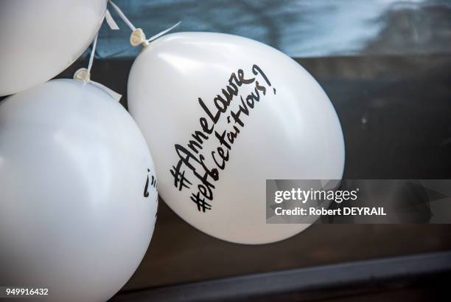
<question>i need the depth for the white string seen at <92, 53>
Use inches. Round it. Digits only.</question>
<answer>33</answer>
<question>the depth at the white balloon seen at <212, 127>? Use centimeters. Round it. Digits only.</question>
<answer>84</answer>
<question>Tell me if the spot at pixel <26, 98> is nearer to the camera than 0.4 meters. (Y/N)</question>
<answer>N</answer>
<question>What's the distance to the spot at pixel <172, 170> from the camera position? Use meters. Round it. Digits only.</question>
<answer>0.87</answer>
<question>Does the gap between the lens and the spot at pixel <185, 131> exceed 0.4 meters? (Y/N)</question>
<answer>Y</answer>
